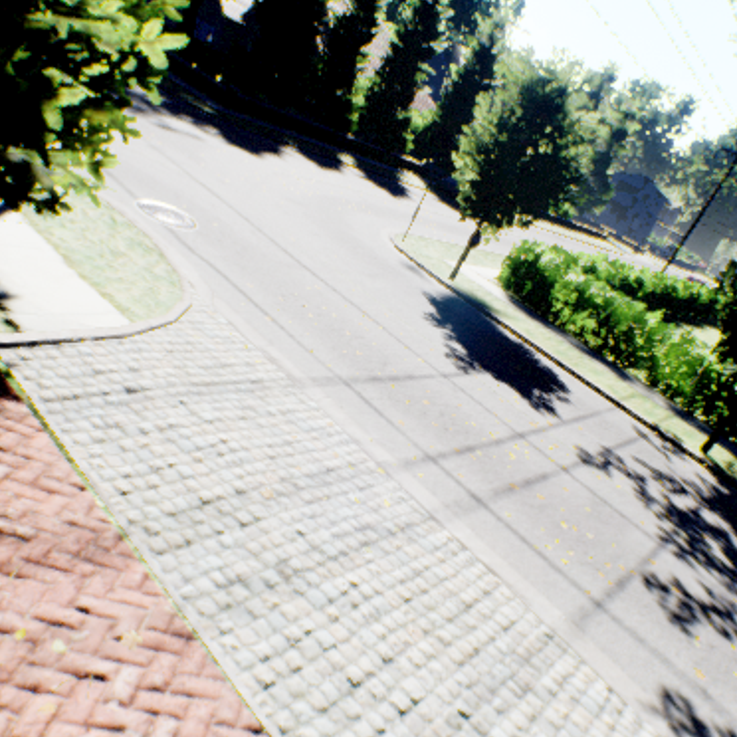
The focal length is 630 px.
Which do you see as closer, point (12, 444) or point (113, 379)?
point (12, 444)

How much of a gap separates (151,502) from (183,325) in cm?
359

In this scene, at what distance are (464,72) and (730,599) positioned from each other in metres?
38.8

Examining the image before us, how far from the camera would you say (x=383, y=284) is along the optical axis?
15.1 meters

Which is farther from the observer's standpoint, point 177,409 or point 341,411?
point 341,411

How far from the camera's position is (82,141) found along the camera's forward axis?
7120 millimetres

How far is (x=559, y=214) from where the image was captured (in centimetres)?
5801

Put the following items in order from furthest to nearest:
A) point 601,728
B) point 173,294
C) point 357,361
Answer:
point 357,361
point 173,294
point 601,728

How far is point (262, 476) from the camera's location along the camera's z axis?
6547 mm

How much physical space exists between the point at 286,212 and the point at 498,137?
19.2ft

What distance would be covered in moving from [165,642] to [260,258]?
9.31 meters

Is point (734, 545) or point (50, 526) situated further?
point (734, 545)

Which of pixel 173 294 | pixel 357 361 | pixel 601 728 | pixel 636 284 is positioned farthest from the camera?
pixel 636 284

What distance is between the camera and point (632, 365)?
690 inches

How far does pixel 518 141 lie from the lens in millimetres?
15355

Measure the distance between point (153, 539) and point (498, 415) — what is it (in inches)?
275

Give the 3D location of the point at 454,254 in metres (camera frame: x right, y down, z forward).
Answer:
(3.03, -3.96, 21.95)

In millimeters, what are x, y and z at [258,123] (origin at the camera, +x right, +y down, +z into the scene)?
(-4824, -10861, 28545)

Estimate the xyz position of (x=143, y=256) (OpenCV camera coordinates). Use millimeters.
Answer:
(-3479, -1742, 10070)

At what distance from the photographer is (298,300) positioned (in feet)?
38.1

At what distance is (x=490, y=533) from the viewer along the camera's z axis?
24.6ft

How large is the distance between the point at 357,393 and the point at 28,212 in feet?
18.2

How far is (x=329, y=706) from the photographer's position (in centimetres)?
459
